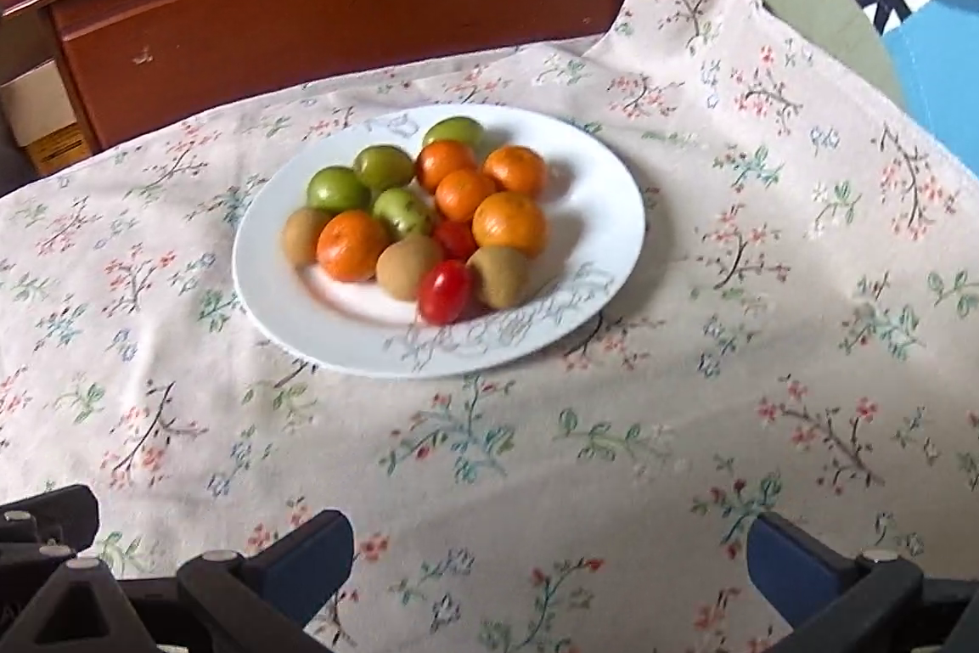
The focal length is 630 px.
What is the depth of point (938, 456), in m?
0.230
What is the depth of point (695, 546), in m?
0.210
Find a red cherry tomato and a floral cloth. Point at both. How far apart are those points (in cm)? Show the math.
Red cherry tomato: at (446, 291), depth ≈ 25.0 cm
Floral cloth: at (837, 337), depth ≈ 26.9 cm
Offset across the image ≈ 17.4 cm
Depth offset = 26.9 - 25.0 = 1.9 cm
Total distance = √(offset across the image² + depth offset²) = √(17.4² + 1.9²) = 17.5 cm
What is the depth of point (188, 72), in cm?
35.3
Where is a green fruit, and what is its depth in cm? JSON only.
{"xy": [333, 191], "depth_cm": 28.9}
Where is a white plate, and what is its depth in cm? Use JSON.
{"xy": [351, 329], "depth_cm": 26.0}
